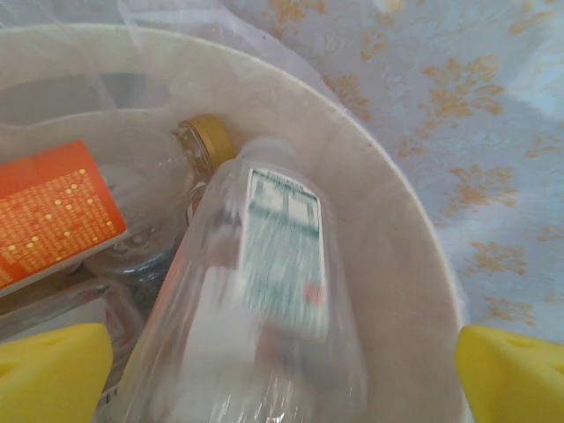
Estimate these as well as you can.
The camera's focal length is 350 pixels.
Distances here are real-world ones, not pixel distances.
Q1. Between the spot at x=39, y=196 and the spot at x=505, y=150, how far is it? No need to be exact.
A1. 299 mm

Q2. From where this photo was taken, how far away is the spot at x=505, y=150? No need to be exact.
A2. 259 mm

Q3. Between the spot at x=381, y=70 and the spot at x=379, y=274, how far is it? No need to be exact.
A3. 164 mm

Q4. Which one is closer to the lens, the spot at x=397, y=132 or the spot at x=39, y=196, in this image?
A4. the spot at x=39, y=196

